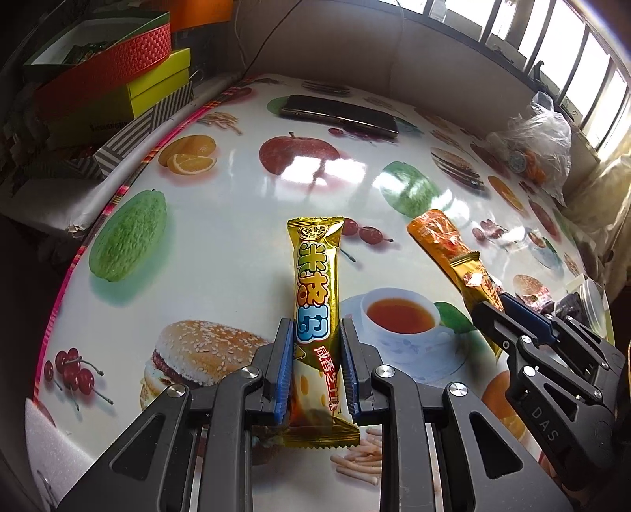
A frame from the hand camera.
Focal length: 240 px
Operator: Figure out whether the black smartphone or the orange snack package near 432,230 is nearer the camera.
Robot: the orange snack package
